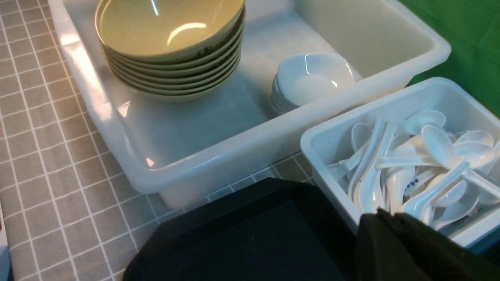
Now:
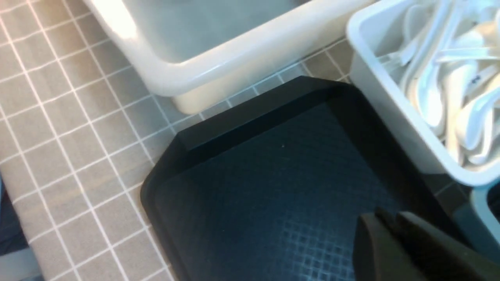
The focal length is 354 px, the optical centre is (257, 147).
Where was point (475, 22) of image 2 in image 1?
[413, 135]
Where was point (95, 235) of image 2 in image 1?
out of view
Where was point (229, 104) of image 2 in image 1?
[209, 200]
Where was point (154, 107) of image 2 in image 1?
[146, 203]
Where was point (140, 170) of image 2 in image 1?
[126, 257]
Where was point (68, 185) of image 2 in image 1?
[64, 269]
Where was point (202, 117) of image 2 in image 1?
[184, 210]
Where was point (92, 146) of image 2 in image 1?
[90, 235]
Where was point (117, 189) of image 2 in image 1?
[105, 273]
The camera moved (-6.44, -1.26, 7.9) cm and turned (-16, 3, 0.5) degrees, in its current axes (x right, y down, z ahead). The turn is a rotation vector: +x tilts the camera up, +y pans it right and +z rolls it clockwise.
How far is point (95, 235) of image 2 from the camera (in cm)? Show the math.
In image 1: out of view, so can't triangulate
Depth ≈ 38.4 cm
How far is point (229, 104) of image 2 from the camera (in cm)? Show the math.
In image 1: (209, 200)
Lens distortion: small
Without the rotation = (209, 200) rotated by (16, -3, -0.5) degrees = (190, 101)
Disparity in x = 190 - 229 = -39 px
Pixels from centre = 190 - 257 = -67 px
Depth = (focal length * move right - pixels from centre * move ahead) / disparity = (354 * (-6.44) - (-67) * 7.9) / (-39) = (-2279.76 - (-529.3)) / (-39) = -1750.46 / (-39) = 44.9 cm
